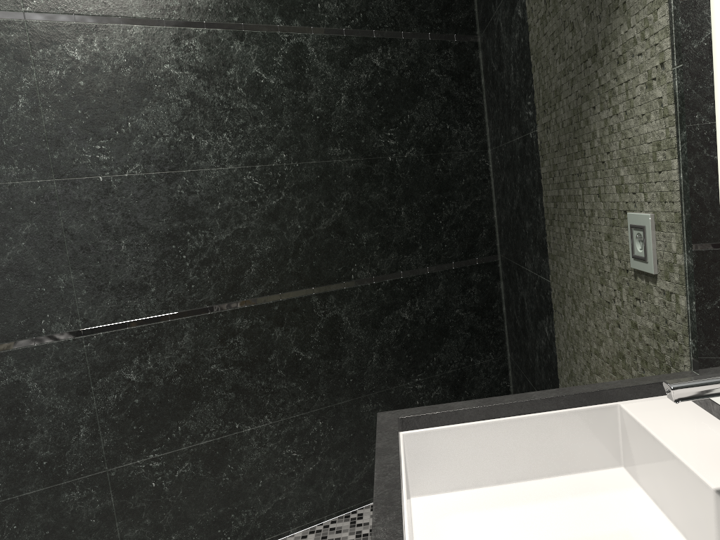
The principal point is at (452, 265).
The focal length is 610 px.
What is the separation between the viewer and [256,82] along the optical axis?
2554 millimetres

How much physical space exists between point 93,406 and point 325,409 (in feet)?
3.01

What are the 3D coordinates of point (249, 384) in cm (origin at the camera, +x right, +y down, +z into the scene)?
(-86, 50, 260)

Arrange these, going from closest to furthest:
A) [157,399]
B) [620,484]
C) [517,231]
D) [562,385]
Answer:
[620,484] → [562,385] → [157,399] → [517,231]

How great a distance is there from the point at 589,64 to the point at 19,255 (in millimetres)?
2013

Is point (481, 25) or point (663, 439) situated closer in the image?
point (663, 439)

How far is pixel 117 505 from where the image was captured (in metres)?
2.36

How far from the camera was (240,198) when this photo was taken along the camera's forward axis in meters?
2.54

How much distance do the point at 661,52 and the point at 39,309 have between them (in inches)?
86.7

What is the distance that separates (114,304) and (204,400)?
0.52 meters

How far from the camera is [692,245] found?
1.05 metres

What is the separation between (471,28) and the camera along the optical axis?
3106mm

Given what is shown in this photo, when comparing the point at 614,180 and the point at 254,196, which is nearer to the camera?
the point at 614,180

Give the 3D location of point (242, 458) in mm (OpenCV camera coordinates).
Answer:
(-889, 818, 2600)

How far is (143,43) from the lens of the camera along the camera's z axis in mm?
2324

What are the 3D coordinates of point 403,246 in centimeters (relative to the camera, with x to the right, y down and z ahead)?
(-24, -9, 296)

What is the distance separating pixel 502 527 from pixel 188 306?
73.4 inches

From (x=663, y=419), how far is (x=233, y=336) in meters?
1.97

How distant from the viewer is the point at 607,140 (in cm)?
152

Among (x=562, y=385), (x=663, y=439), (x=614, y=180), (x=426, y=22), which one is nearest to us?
(x=663, y=439)

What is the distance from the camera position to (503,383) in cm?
333

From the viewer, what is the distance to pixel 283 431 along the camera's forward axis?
2690 mm
